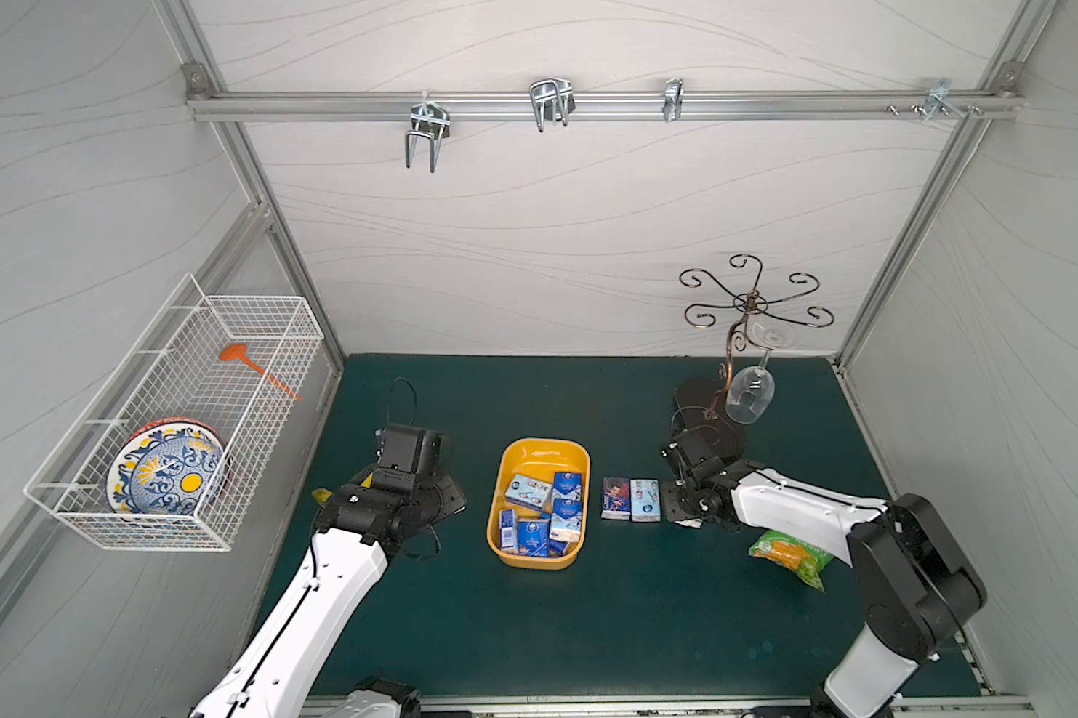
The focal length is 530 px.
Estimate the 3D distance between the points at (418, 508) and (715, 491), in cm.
36.8
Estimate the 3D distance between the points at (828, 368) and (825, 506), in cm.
78.1
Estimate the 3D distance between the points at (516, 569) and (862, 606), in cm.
55.0
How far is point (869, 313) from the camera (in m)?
1.142
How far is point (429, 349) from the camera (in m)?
1.248
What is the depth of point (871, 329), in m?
1.174
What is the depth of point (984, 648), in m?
0.878
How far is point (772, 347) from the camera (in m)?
0.787
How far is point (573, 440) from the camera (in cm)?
102.2
